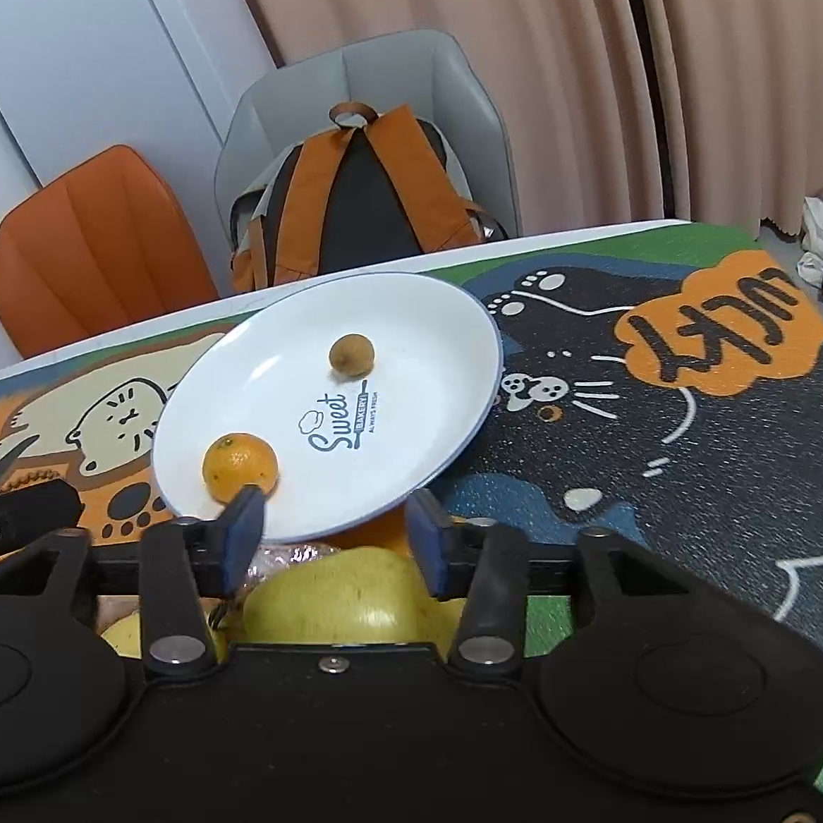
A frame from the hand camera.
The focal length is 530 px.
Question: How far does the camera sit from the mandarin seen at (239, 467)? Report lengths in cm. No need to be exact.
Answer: About 26cm.

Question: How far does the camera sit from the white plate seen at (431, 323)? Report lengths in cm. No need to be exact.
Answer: About 31cm.

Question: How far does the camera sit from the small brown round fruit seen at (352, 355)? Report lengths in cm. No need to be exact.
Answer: About 32cm.

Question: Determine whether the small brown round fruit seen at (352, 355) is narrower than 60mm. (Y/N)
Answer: Y.

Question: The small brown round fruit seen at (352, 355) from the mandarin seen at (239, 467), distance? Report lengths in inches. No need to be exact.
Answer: Close to 4in.

